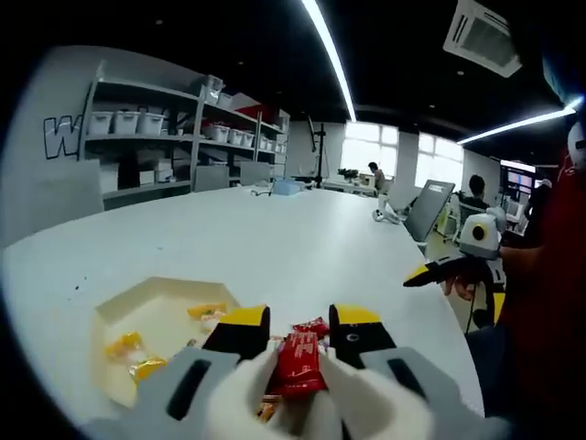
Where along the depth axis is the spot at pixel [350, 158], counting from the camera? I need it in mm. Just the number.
5289
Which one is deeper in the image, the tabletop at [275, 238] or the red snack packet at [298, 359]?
tabletop
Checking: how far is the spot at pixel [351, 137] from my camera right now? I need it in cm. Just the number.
518.2
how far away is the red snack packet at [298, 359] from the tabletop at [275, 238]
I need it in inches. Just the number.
16.6
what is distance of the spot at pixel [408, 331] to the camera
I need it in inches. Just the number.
8.1
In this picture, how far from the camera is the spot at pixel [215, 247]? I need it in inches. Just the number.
16.5
